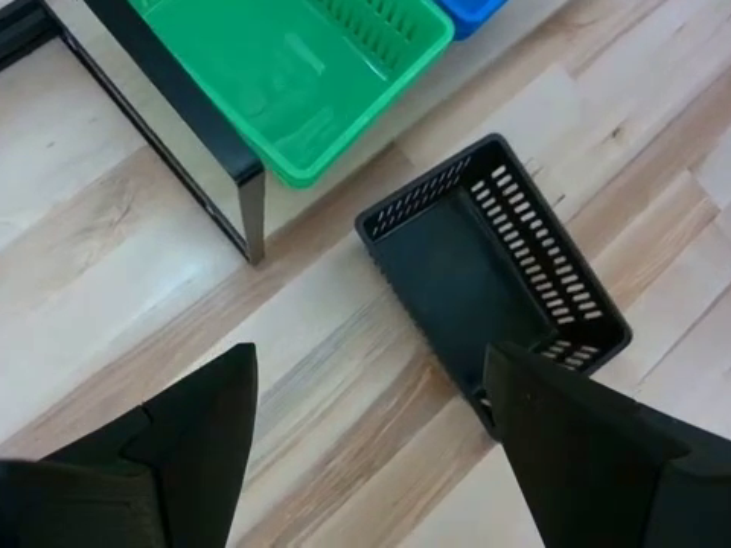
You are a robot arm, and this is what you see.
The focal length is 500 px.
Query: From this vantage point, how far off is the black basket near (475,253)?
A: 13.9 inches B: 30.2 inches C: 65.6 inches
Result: A
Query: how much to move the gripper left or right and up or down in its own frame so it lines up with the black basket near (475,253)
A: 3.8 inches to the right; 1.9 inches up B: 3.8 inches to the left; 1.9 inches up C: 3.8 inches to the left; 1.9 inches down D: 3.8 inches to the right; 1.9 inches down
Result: D
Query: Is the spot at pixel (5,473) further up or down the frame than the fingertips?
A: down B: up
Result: A
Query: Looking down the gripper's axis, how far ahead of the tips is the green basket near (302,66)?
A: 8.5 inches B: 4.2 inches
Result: A
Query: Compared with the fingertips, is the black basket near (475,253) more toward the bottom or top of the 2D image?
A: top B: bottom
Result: A
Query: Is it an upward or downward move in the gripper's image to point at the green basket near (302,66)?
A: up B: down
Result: A
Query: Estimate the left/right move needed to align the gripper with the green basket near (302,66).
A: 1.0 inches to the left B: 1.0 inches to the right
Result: A
